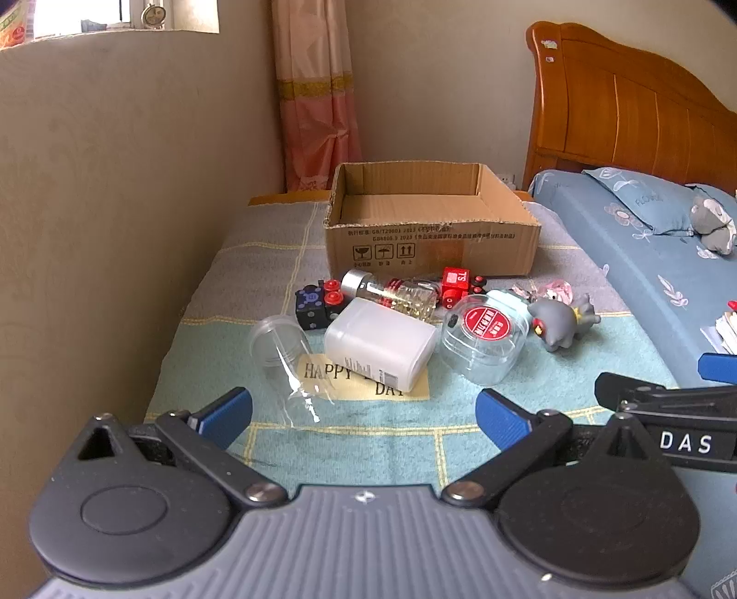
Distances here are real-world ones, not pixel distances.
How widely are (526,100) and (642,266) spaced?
85.9 cm

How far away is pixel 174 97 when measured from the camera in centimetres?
38.5

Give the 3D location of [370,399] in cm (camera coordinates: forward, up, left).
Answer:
(28.5, -7.7, -0.4)

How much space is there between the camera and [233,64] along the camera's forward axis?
560mm

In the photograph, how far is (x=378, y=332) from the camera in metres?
0.288

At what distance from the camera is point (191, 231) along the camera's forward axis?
49.3 centimetres

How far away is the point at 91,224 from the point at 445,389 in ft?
1.291

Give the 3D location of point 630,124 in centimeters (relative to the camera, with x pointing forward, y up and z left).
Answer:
(90.8, 74.1, -106.5)

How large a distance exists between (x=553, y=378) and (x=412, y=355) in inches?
5.82

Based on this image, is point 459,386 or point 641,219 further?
point 641,219

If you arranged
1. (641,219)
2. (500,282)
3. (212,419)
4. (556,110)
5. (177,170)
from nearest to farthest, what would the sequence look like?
(212,419) → (500,282) → (177,170) → (641,219) → (556,110)

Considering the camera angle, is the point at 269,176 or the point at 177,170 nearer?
the point at 177,170

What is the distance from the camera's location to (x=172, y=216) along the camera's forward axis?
1.421ft

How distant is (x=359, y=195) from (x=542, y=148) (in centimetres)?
89.2

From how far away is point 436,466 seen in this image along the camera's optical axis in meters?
0.236

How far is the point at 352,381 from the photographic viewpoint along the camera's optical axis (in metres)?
0.302

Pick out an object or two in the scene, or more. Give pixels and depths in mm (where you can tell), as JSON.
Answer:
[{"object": "silver cap", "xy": [354, 283], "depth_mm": 345}, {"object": "red label", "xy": [487, 322], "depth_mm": 295}, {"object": "clear plastic cup", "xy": [286, 350]}, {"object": "white plastic bottle", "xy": [380, 346], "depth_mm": 277}, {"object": "open cardboard box", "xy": [429, 231], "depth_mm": 357}]

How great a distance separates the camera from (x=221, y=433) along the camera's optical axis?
0.105 metres
